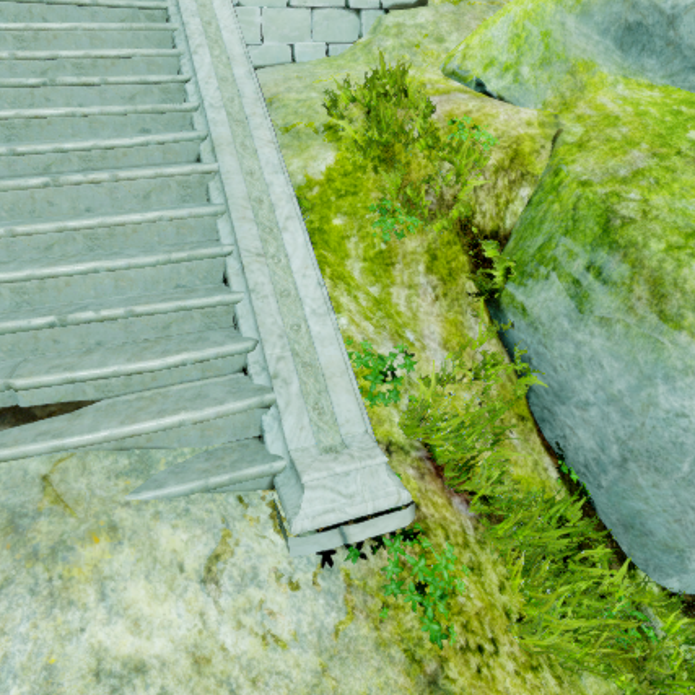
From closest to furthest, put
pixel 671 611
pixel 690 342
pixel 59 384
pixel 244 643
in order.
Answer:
pixel 244 643, pixel 59 384, pixel 690 342, pixel 671 611

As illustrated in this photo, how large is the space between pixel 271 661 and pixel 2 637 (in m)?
1.22

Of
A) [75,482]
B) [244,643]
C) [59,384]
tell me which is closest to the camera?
[244,643]

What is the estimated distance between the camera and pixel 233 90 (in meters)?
4.42

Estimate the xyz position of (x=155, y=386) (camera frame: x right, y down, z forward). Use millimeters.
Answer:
(-1238, 242, 3311)

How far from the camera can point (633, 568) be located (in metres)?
4.47

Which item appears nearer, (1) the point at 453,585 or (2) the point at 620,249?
(1) the point at 453,585

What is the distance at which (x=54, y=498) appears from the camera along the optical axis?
2.74 m

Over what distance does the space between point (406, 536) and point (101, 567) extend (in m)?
1.66

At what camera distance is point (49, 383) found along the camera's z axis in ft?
10.1

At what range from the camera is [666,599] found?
4133 millimetres

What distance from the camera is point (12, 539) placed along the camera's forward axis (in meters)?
2.56

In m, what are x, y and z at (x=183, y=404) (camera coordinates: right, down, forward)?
(-1.01, 0.34, 3.16)

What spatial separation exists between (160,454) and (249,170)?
226 cm

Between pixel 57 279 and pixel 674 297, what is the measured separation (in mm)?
4370

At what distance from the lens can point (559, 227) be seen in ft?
14.8

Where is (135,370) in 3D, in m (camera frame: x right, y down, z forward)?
(-1.33, 0.13, 3.21)

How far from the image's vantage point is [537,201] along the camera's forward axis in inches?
193

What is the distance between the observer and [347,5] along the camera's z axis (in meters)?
6.88

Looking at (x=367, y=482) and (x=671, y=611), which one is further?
(x=671, y=611)

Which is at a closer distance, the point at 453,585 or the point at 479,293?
the point at 453,585

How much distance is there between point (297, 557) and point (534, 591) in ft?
5.24

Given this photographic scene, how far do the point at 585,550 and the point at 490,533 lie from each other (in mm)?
904
